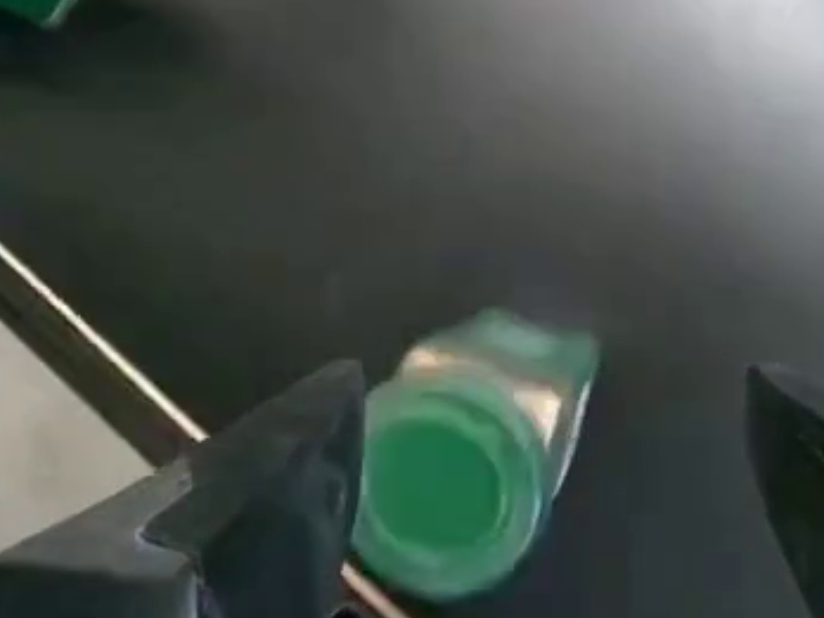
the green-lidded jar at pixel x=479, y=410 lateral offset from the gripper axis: Left: 1.2 centimetres
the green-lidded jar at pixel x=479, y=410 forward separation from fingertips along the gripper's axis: 4.2 centimetres
